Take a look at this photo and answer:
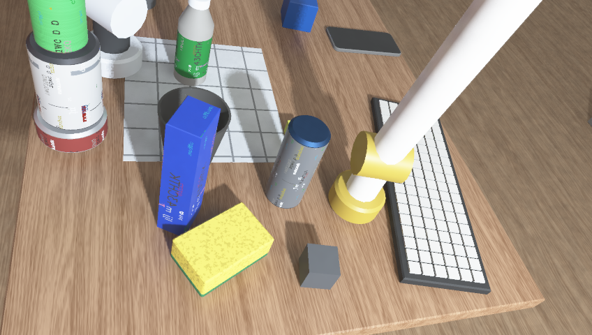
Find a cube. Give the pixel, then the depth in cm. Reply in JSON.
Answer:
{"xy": [319, 266], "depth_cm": 53.4}

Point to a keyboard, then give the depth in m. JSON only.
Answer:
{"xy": [431, 217], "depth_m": 0.664}

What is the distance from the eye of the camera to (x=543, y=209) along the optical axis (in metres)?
2.221

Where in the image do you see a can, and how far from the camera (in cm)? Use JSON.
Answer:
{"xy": [297, 160], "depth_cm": 54.5}

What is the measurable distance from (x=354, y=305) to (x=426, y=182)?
24.7cm

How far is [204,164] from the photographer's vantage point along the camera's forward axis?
48.6cm

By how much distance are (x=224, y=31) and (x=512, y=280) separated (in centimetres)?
63.7

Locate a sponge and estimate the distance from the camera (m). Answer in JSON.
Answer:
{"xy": [220, 248], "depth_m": 0.515}

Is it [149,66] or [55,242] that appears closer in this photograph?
[55,242]

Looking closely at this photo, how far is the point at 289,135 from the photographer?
53.3 cm

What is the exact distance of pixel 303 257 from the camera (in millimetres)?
558

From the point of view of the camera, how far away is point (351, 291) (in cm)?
56.9

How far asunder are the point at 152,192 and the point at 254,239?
15.2 centimetres

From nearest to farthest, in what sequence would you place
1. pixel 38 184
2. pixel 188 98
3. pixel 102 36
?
pixel 188 98 < pixel 38 184 < pixel 102 36

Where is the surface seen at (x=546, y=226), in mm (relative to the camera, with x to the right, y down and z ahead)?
(1185, 278, 2147)

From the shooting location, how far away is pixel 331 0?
103.3 cm

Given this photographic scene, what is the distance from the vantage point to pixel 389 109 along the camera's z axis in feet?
2.645

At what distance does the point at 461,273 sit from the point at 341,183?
20.1 centimetres

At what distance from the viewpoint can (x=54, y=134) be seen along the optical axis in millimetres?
558

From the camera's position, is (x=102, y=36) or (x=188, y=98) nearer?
(x=188, y=98)

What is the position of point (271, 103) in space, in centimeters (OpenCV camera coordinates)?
(-4.0, -10.6, 75.2)
